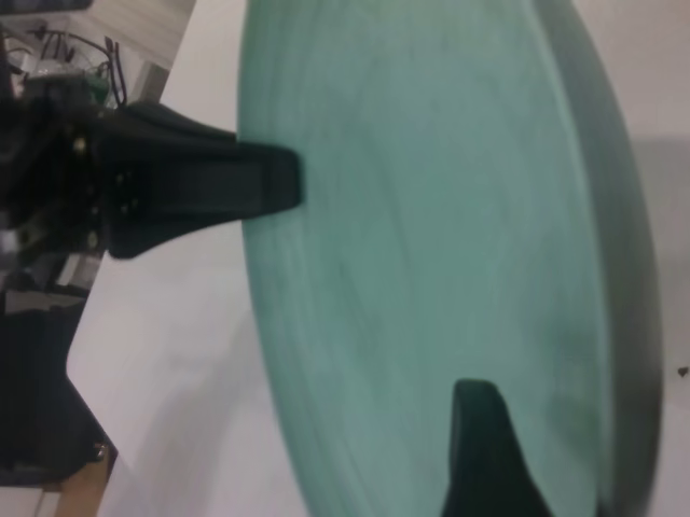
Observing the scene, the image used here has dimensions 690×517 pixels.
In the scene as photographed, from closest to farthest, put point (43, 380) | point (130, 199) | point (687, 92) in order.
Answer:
1. point (130, 199)
2. point (687, 92)
3. point (43, 380)

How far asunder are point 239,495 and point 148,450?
152 millimetres

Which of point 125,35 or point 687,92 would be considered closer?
point 687,92

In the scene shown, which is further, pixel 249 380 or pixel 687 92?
pixel 249 380

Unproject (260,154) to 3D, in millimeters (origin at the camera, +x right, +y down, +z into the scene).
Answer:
(-32, -45, 267)

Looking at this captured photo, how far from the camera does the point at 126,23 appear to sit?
1.369 m

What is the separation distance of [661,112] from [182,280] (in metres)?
0.440

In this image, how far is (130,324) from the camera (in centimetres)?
68.1

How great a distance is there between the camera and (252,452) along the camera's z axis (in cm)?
47.1

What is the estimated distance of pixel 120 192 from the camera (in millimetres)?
259

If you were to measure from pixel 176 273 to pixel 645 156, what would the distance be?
447 mm

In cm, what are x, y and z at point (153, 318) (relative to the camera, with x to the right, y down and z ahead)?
(-18.2, 5.3, 64.6)

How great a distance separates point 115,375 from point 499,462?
2.097 feet

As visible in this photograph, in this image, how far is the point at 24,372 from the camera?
1310 mm

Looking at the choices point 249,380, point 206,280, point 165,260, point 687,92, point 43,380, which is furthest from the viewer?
point 43,380

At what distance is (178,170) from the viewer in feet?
0.859

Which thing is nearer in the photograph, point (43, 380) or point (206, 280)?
point (206, 280)

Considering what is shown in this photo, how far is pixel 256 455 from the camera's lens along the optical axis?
468 millimetres

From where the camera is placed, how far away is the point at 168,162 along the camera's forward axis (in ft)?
0.851

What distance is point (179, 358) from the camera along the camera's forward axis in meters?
0.586

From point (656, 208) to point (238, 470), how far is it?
33.2 cm

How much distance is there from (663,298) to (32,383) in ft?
4.267

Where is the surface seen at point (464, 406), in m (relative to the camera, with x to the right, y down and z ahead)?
(0.021, 0.024, 0.112)
